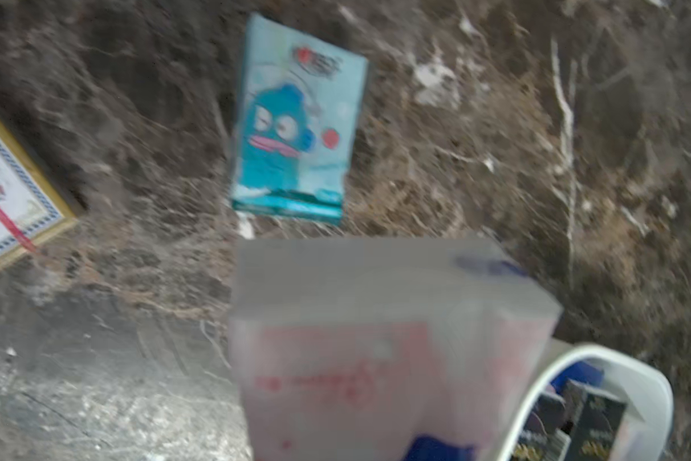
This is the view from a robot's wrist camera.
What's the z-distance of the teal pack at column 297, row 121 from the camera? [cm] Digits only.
16.5
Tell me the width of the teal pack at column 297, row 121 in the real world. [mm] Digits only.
52
